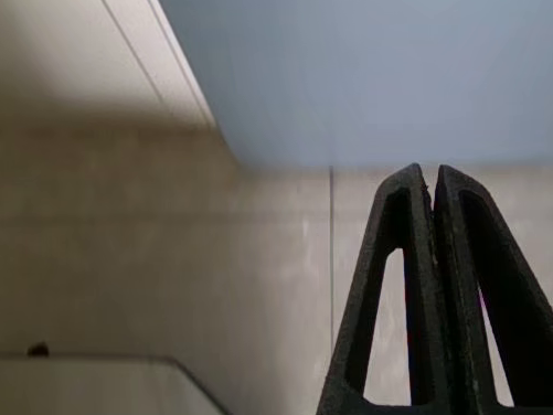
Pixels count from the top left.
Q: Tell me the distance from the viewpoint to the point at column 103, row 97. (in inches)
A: 42.0in
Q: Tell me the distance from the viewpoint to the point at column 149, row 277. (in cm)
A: 114.9cm
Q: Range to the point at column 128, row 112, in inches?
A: 43.5in
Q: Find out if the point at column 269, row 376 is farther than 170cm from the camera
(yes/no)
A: no
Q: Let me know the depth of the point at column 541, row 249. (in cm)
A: 107.9cm
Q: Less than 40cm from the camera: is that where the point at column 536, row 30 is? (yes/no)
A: no
